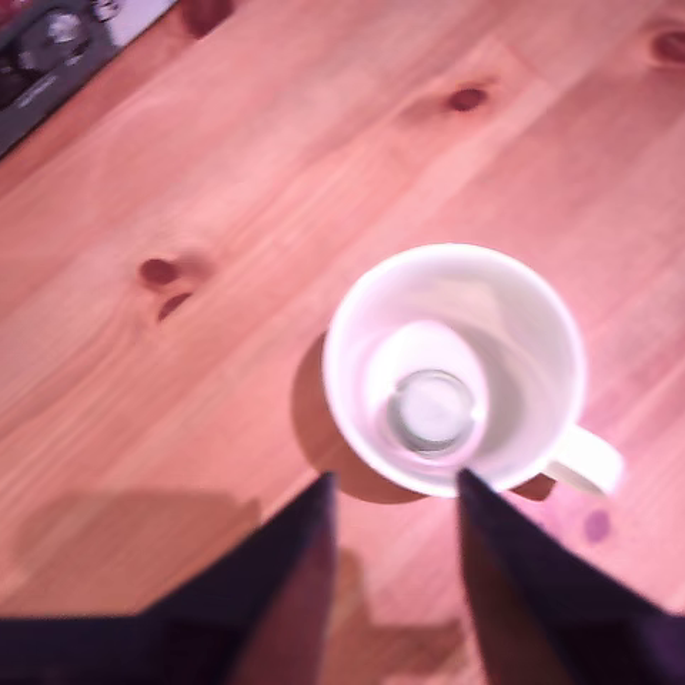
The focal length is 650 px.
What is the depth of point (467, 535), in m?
0.12
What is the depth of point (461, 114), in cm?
30.6
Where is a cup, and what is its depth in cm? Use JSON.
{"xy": [470, 288], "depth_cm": 23.1}
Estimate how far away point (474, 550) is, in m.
0.11
